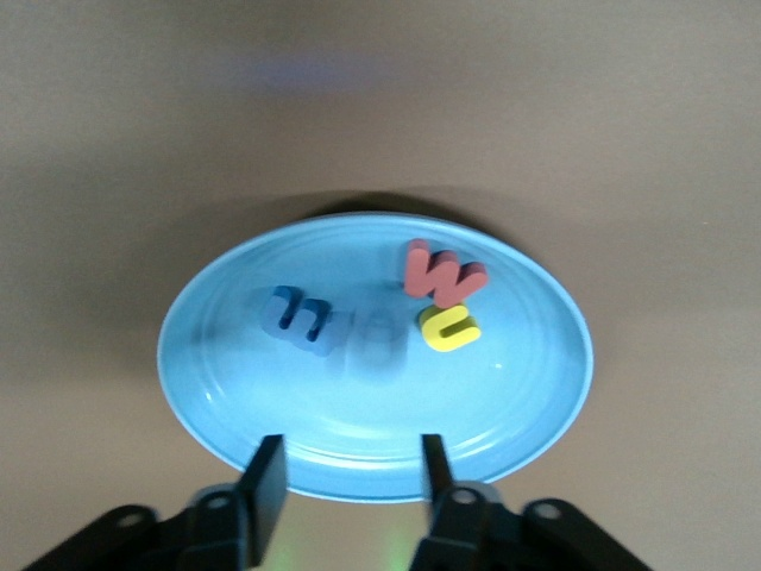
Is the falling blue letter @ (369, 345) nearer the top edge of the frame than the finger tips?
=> Yes.
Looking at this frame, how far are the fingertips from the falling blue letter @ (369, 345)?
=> I'd put it at 68 millimetres.
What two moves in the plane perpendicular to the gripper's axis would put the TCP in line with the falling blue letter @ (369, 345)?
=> You'd move 5 millimetres to the right and 24 millimetres up.
